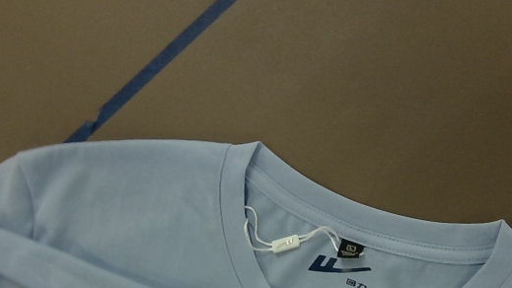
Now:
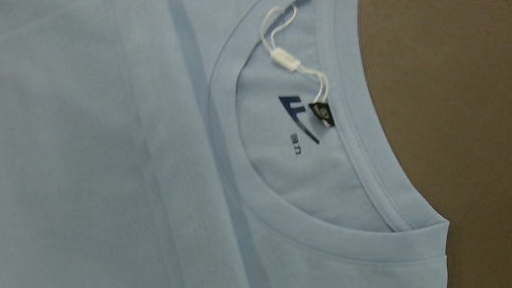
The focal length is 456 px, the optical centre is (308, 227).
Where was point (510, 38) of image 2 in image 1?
[347, 43]
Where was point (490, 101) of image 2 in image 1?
[351, 103]
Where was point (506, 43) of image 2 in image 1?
[345, 48]
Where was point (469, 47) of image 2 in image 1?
[316, 65]
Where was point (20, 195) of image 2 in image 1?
out of view
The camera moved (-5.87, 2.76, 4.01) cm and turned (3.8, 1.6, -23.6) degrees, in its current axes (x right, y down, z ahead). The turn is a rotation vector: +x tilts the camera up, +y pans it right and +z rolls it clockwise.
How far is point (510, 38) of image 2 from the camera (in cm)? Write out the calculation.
In image 1: (347, 43)
Lens distortion: small
Without the rotation = (347, 43) rotated by (-3.8, -1.6, 23.6) degrees = (396, 104)
Parallax in x = 396 − 510 = -114 px
Pixels from centre = 396 − 308 = 88 px
Depth = (focal length × move right − pixels from centre × move ahead) / parallax = (456 × (-5.87) − 88 × 4.01) / (-114) = (-2676.72 − 352.88) / (-114) = -3029.6 / (-114) = 26.6 cm
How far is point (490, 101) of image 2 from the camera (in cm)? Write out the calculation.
In image 1: (351, 103)
Lens distortion: small
Without the rotation = (351, 103) rotated by (-3.8, -1.6, 23.6) degrees = (377, 159)
Parallax in x = 377 − 490 = -113 px
Pixels from centre = 377 − 308 = 69 px
Depth = (focal length × move right − pixels from centre × move ahead) / parallax = (456 × (-5.87) − 69 × 4.01) / (-113) = (-2676.72 − 276.69) / (-113) = -2953.41 / (-113) = 26.1 cm
